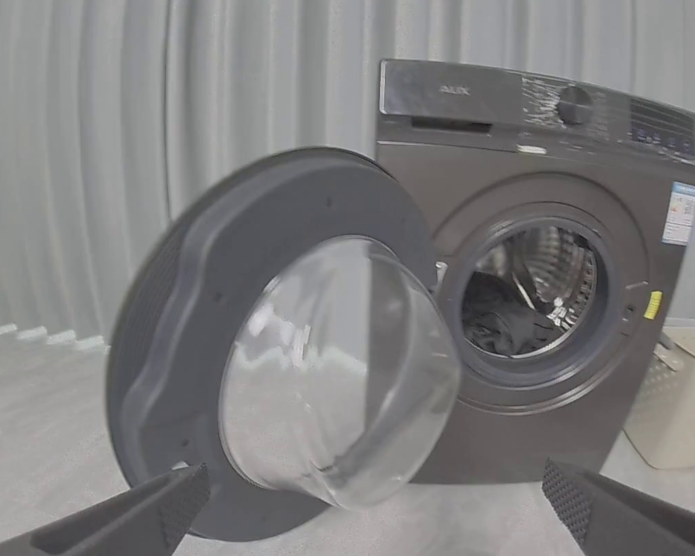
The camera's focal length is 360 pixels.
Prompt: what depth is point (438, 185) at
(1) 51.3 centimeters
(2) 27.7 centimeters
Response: 1

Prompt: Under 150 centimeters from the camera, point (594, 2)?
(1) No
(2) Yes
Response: 2

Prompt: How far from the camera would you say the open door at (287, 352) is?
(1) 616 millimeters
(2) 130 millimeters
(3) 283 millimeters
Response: 3

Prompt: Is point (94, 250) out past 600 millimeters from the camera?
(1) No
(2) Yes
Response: 2

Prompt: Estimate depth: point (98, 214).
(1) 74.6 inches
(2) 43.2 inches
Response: 2

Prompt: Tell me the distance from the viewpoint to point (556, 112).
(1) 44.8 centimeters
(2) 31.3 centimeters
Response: 1

